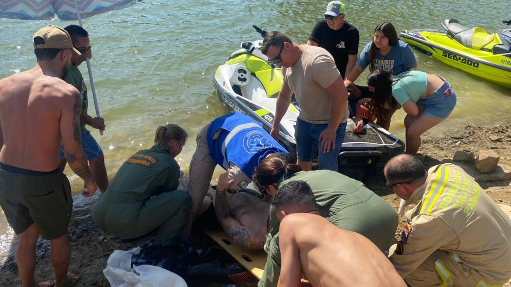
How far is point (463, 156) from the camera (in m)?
5.88
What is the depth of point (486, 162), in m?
5.57
